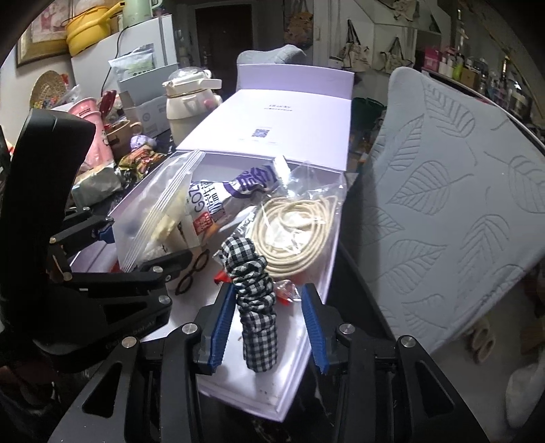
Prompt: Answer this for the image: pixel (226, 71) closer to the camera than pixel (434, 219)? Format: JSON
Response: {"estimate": false}

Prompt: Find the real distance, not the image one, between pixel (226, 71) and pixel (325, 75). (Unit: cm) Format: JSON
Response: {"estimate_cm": 346}

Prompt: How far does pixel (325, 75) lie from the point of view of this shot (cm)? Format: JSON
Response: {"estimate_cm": 29}

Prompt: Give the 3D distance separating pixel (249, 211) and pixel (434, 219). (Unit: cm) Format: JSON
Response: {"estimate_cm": 32}

